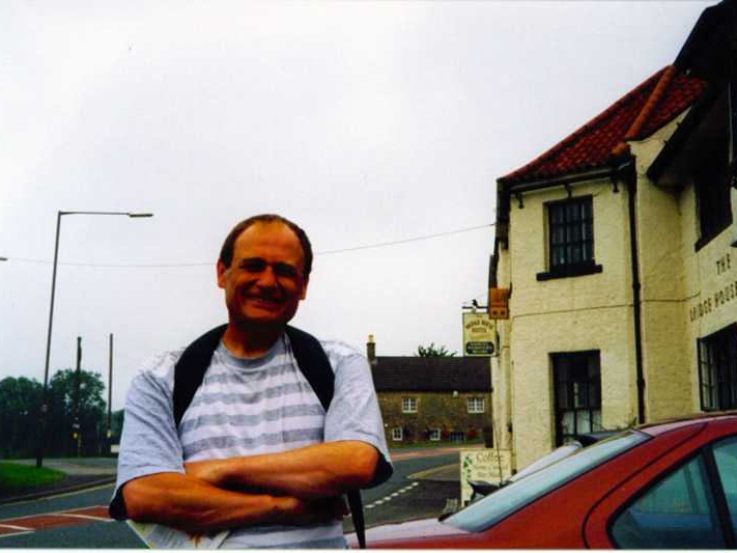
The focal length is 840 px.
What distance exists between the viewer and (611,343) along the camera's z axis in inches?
606

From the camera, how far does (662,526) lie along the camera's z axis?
10.0ft

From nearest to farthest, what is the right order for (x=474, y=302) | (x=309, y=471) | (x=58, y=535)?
(x=309, y=471) → (x=58, y=535) → (x=474, y=302)

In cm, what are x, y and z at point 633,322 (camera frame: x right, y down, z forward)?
(484, 83, 1525)

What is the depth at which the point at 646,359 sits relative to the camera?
48.9 ft

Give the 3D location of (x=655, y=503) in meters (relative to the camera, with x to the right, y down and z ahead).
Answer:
(1.05, 0.83, 3.07)

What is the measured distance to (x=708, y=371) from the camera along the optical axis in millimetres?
13581

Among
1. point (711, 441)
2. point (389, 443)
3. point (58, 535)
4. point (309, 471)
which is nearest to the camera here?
point (309, 471)

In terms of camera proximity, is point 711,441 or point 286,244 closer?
point 286,244

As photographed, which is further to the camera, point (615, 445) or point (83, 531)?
point (83, 531)

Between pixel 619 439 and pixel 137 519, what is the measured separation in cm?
217

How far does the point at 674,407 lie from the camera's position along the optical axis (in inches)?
579

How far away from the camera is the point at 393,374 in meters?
69.6

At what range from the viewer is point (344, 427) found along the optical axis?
2.14 metres

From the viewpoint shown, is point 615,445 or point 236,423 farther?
point 615,445

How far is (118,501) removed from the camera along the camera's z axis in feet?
6.97

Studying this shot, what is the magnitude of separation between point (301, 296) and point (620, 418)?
1390 cm

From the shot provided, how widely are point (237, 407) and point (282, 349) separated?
8.2 inches

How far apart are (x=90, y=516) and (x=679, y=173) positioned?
1233cm

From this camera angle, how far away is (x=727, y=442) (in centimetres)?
315

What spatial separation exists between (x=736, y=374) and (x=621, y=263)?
13.3 ft

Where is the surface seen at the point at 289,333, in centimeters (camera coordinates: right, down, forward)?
(-22, 16, 229)

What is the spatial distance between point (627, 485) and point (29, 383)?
6302cm
